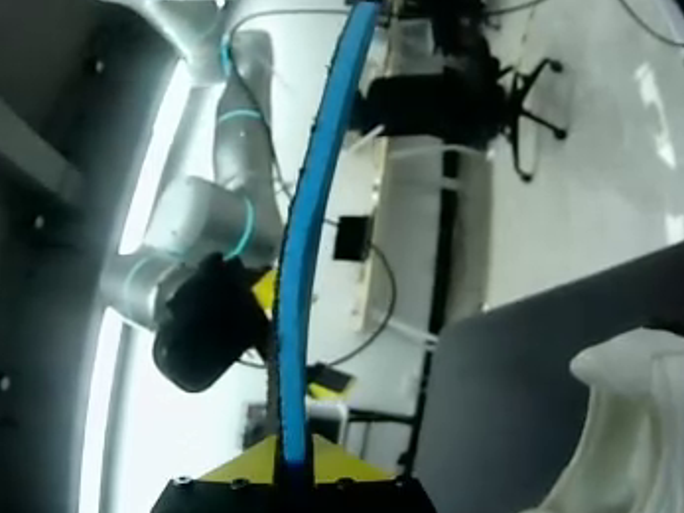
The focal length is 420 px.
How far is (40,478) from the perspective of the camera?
242.7 centimetres

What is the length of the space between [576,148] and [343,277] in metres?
1.965

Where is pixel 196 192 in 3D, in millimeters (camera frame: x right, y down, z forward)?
(-178, -81, 488)

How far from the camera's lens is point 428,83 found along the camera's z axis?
1.741m

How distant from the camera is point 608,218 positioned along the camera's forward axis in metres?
1.346

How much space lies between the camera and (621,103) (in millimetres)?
1264

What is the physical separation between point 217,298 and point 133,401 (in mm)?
3153

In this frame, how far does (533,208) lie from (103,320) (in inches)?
107.87

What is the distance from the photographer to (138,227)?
2.846 m

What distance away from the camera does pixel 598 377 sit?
177 mm

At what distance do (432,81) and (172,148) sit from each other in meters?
2.499

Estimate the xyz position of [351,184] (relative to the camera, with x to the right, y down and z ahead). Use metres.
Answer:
(0.083, -0.569, 3.273)

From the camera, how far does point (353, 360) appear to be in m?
3.086

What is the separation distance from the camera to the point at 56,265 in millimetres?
2758

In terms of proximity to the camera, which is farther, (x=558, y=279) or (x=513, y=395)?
(x=558, y=279)

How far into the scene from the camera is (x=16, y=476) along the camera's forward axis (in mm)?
2249

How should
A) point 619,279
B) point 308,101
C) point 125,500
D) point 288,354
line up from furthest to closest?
point 308,101
point 125,500
point 619,279
point 288,354

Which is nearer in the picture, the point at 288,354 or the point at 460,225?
the point at 288,354

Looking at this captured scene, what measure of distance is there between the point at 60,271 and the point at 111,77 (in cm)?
180.0

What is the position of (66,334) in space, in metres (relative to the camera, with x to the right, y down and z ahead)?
(-2.129, 0.587, 2.680)

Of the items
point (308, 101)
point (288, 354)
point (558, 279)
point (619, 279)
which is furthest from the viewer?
point (308, 101)

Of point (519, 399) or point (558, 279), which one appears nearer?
point (519, 399)

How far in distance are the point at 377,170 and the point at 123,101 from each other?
7.519ft
